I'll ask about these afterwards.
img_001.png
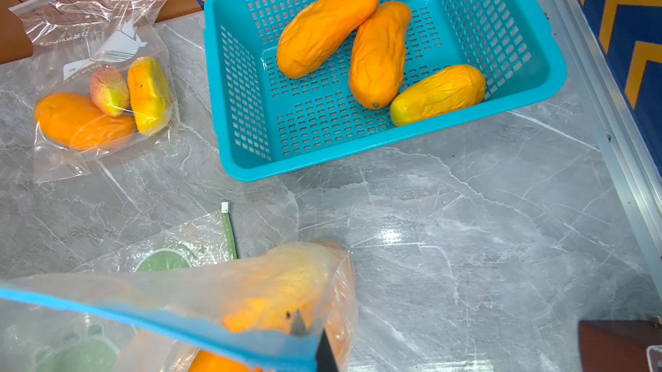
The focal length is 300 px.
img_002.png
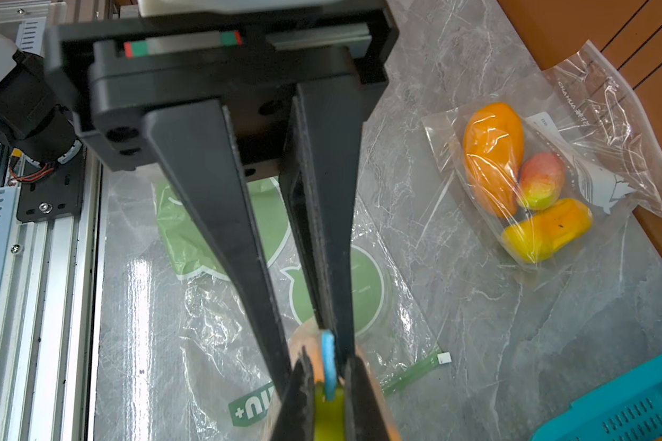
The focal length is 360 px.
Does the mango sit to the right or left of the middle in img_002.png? Right.
